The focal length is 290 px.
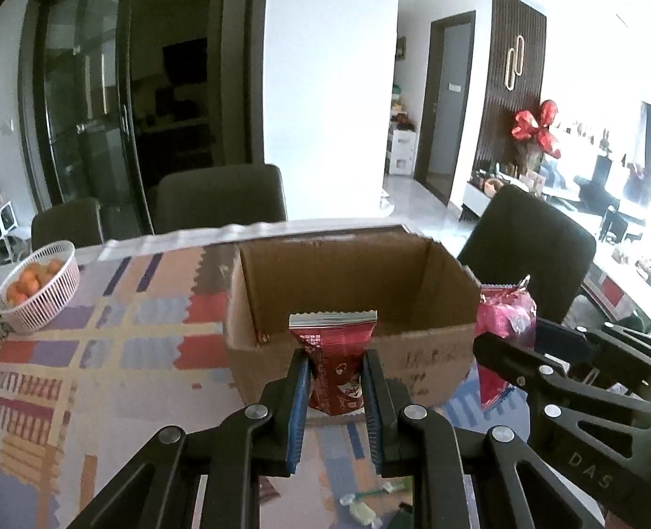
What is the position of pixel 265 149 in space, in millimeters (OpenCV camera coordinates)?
(-286, -551, 1288)

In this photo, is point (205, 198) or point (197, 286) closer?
point (197, 286)

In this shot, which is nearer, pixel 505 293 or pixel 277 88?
pixel 505 293

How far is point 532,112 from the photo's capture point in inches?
75.34

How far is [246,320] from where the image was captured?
0.30 m

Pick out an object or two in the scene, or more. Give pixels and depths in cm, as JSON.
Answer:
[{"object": "open cardboard box", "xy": [339, 270], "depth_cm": 34.3}, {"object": "wrapped candy", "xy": [362, 513], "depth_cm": 19.6}, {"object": "dark red snack packet", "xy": [334, 351], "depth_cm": 10.7}]

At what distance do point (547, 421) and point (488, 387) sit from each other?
7.1 centimetres

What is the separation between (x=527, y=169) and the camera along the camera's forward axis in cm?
212.9

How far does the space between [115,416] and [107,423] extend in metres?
0.02

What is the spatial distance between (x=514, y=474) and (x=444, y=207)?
3.05 metres

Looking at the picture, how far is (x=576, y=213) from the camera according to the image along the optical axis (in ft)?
7.42

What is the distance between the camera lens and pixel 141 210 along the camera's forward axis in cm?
143.2

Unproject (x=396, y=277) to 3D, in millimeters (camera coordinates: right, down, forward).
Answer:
(89, 17, 360)

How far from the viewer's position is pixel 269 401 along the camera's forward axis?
8.2cm

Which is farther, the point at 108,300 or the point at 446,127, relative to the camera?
the point at 446,127

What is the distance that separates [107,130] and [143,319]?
143.8 cm

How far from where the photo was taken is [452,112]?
9.136 ft

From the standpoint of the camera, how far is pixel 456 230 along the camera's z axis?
93.30 inches
